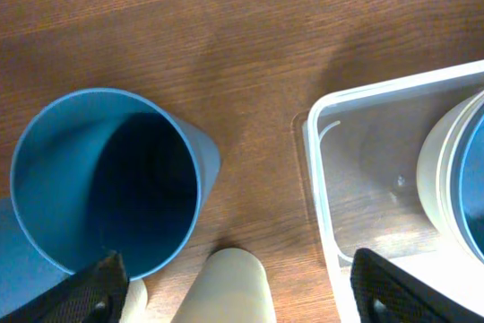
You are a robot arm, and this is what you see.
Operator: If this photo were printed on thin paper, held up to a light and viewed from the back, on which side would the cream bowl @ (434, 170) be: left or right?
Robot: left
Operator: Does the blue cup @ (108, 180) sit sideways between the cream cup @ (228, 292) and the image's right edge?
Robot: no
Operator: If the arm must grab whichever item is horizontally nearer the right edge of the image, which does it take, the cream cup @ (228, 292) or the blue cup @ (108, 180)?
Robot: the cream cup
